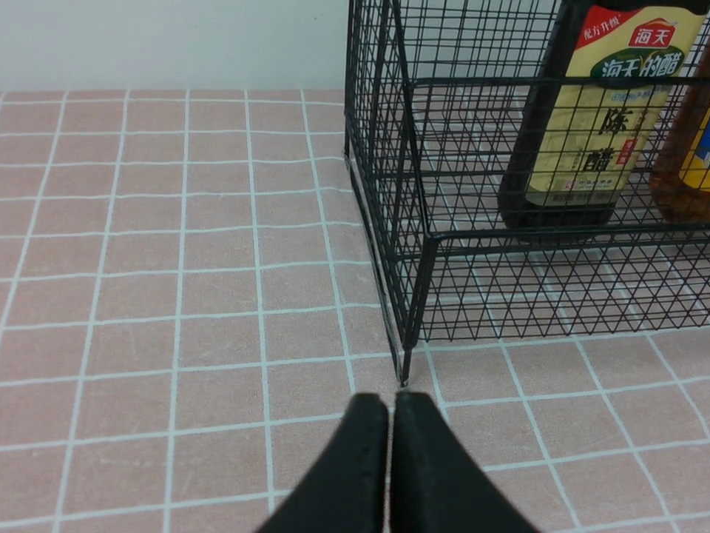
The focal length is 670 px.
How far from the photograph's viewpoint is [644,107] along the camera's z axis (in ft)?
1.138

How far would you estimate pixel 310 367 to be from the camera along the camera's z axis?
1.252ft

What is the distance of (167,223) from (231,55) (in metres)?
0.186

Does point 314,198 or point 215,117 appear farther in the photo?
point 215,117

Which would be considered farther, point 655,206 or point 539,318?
point 655,206

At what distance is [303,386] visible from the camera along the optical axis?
372 mm

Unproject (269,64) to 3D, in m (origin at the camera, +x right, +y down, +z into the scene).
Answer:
(-0.073, -0.174, 0.581)

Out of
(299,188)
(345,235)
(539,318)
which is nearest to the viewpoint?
(539,318)

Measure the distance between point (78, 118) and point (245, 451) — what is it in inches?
13.16

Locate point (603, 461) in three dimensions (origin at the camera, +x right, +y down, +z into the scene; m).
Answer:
(0.131, 0.103, 0.347)

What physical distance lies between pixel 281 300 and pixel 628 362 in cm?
21.4

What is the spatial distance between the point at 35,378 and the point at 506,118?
42.3 centimetres

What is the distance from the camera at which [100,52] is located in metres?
0.553

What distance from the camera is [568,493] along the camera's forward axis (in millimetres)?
333

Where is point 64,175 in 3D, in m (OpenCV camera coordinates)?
(-0.208, -0.066, 0.491)

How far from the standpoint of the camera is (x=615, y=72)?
1.101ft

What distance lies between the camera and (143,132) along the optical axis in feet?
1.763

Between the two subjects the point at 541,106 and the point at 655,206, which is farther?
the point at 655,206

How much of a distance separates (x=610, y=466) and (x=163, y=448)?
230mm

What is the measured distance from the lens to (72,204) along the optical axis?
1.539 ft

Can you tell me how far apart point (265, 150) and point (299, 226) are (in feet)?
0.310

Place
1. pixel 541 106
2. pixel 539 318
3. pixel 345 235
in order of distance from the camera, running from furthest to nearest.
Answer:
pixel 345 235 → pixel 539 318 → pixel 541 106

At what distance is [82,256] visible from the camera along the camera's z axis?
1.421 ft
